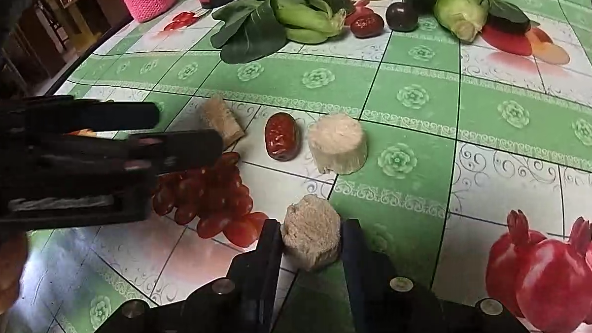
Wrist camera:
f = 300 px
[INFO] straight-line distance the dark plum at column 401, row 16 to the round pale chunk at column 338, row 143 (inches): 6
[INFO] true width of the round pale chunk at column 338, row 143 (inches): 1
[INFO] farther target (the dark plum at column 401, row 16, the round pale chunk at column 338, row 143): dark plum
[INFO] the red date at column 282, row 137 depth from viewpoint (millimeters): 162
